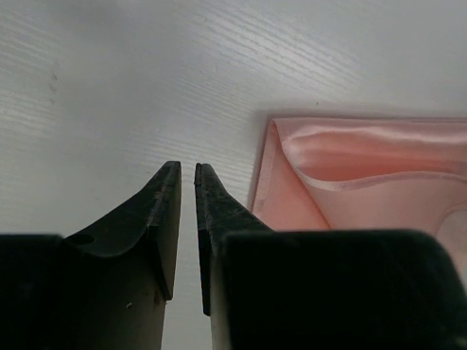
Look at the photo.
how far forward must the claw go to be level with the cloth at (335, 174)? 7.6 centimetres
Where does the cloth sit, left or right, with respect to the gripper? right
